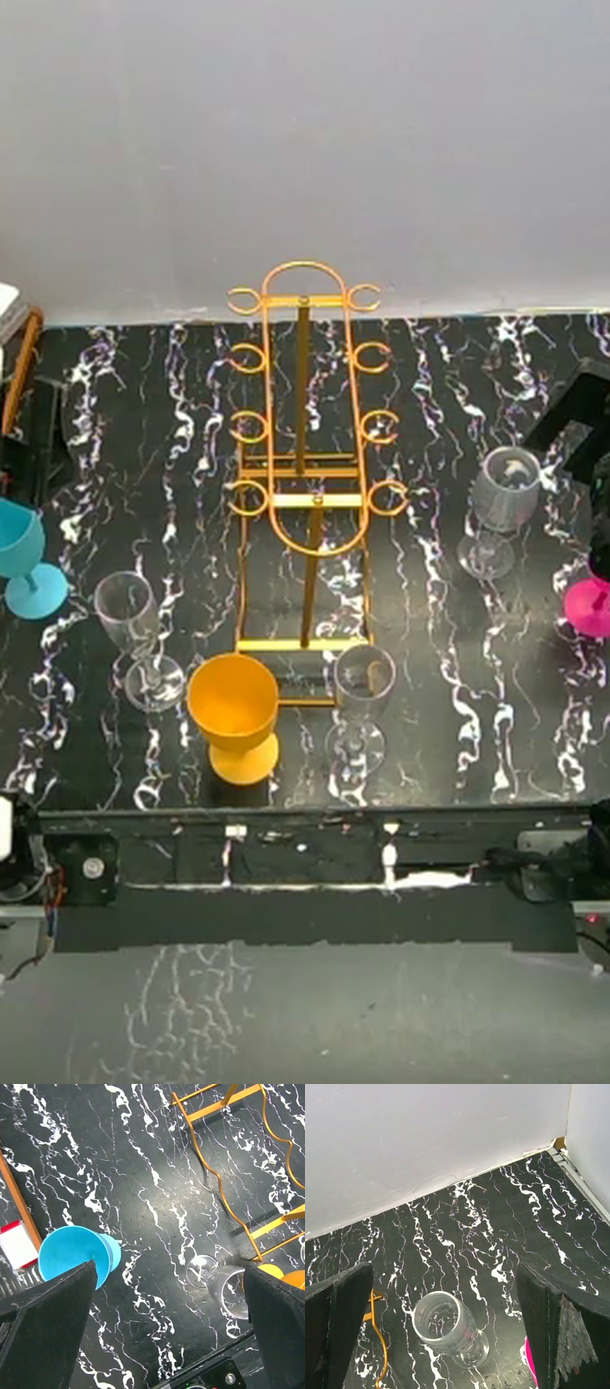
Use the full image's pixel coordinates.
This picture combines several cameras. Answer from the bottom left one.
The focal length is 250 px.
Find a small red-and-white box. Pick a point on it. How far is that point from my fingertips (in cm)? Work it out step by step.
Where the fingertips would meet: pixel (168, 1270), depth ≈ 14.9 cm
Small red-and-white box: pixel (17, 1244), depth ≈ 42.3 cm
Ahead = object depth - fingertip depth = 42.3 - 14.9 = 27.4 cm
Right of the fingertips ≈ -26.2 cm
Down from the fingertips ≈ -0.8 cm
Distance = sqrt(ahead^2 + right^2 + down^2) = sqrt(27.4^2 + (-26.2)^2 + (-0.8)^2) = 37.9 cm
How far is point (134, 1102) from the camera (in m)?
0.47
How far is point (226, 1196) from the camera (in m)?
0.48
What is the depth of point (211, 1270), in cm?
47.2
